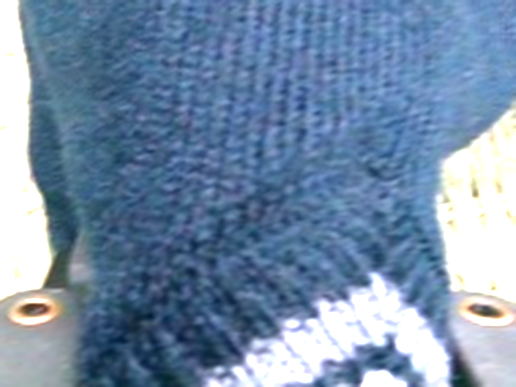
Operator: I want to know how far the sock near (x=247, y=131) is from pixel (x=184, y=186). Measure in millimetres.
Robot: 10 mm.
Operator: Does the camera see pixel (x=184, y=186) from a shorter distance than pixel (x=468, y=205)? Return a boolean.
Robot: True
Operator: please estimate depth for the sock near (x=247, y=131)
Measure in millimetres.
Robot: 73 mm.
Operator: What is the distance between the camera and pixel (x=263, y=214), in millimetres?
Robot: 70 mm.
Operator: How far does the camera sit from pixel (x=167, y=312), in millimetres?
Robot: 65 mm.
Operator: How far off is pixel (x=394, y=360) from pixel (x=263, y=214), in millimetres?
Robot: 22 mm.
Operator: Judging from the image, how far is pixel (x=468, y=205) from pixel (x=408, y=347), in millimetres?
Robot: 121 mm.
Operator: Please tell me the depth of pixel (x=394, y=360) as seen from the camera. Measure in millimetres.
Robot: 66 mm.
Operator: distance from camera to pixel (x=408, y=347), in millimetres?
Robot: 67 mm.
